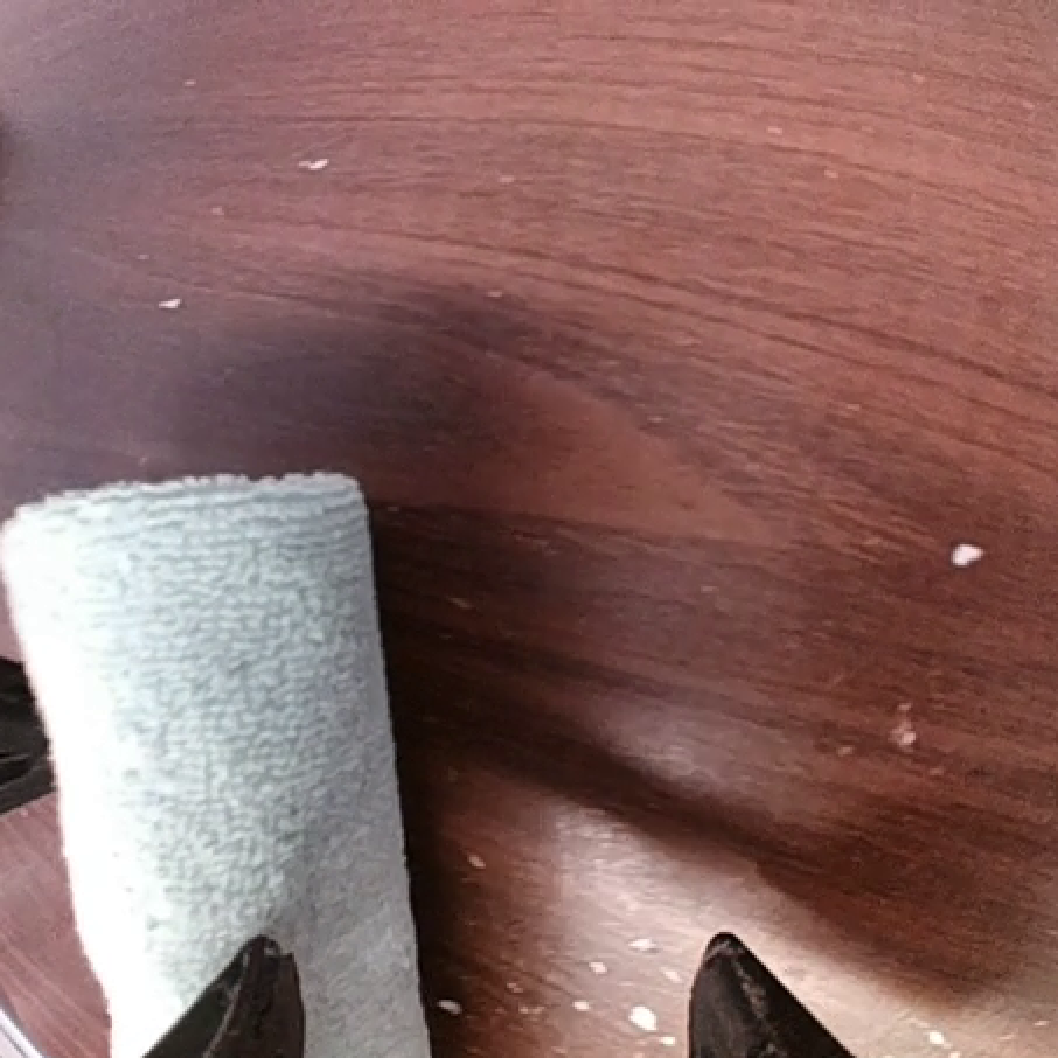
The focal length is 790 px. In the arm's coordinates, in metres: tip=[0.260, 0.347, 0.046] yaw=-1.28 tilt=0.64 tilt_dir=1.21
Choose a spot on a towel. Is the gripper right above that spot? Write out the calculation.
Towel: pixel (195, 617)
Going straight down, the gripper lands at: (597, 882)
Offset right in the image ≈ -0.024 m
Offset up in the image ≈ 0.049 m
Image right, in the arm's axes = (cos(yaw), sin(yaw)) = (cos(-1.28), sin(-1.28)) = (0.287, -0.958)
Image up, in the arm's axes = (-sin(yaw), cos(yaw)) = (0.958, 0.287)
Move = offset right × image right + offset up × image up = -0.024 × (0.287, -0.958) + 0.049 × (0.958, 0.287) = (0.040, 0.037) m
New position = tip + move = (0.260, 0.347) + (0.040, 0.037) = (0.300, 0.384) m
Length of the move = √(0.040² + 0.037²) = 0.054 m
Lined up (within 0.02 m)? 0.054 ≥ 0.02, so no
